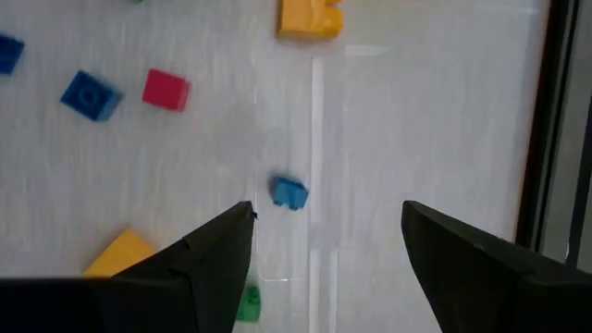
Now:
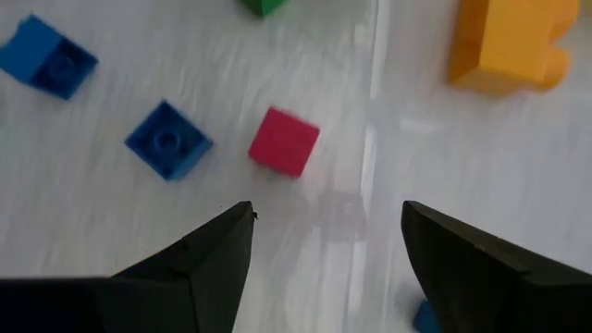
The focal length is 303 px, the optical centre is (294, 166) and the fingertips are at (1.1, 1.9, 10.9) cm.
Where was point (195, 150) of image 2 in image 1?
[110, 100]
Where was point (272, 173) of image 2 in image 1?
[166, 110]
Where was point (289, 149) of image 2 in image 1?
[169, 95]
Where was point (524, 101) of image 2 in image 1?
[327, 42]
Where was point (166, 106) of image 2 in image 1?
[82, 75]
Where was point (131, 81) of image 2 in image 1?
[54, 56]
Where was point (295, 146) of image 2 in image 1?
[170, 92]
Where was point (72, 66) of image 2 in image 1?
[9, 51]
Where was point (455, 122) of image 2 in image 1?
[284, 62]
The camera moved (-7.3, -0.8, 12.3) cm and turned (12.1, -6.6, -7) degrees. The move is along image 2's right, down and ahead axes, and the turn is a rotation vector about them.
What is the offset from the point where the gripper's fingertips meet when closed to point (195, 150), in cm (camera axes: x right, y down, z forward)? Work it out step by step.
Match in image 1: (110, 100)
Lens distortion: small, but the parallax is too slight for a reliable depth
Estimated depth: about 16.1 cm
Right of the camera = (x - centre x) * depth / focal length = (195 - 294) * 16.1 / 303 = -5.3 cm
Down from the camera = (y - centre y) * depth / focal length = (150 - 166) * 16.1 / 303 = -0.9 cm
From the fingertips = (right, down, depth) - fingertips = (-5.3, -0.9, 16.1) - (1.1, 1.9, 10.9) = (-6.4, -2.8, 5.2) cm
Between the fingers? no
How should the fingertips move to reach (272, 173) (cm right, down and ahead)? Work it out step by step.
Match in image 1: (166, 110)
Lens distortion: small
Without the rotation = (166, 110) rotated by (-12.1, 6.6, 7) degrees = (211, 163)
Shift in x = 211 - 272 = -61 px
Pixels from centre = 211 - 294 = -83 px
Depth = (focal length * move right - pixels from centre * move ahead) / shift = (303 * (-7.3) - (-83) * 12.3) / (-61) = (-2211.9 - (-1020.9)) / (-61) = -1191 / (-61) = 19.5 cm
Right of the camera = (x - centre x) * depth / focal length = (272 - 294) * 19.5 / 303 = -1.4 cm
Down from the camera = (y - centre y) * depth / focal length = (173 - 166) * 19.5 / 303 = 0.5 cm
From the fingertips = (right, down, depth) - fingertips = (-1.4, 0.5, 19.5) - (1.1, 1.9, 10.9) = (-2.5, -1.4, 8.6) cm
Between the fingers? no
